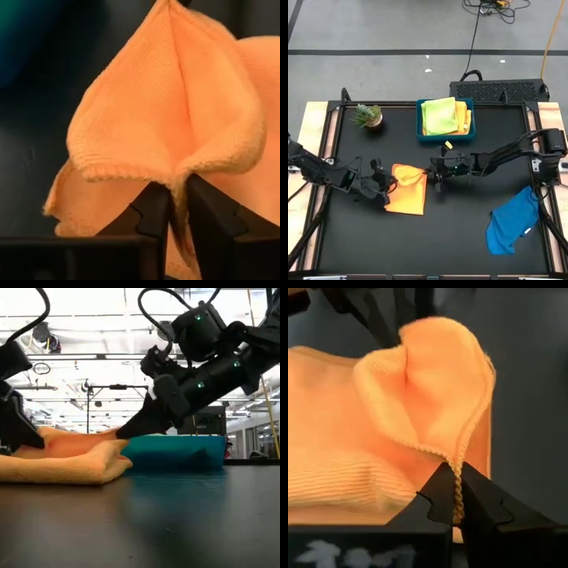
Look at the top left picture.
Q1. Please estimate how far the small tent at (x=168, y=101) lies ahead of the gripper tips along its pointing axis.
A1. 3.2 centimeters ahead.

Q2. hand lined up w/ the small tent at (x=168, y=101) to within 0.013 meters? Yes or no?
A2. no

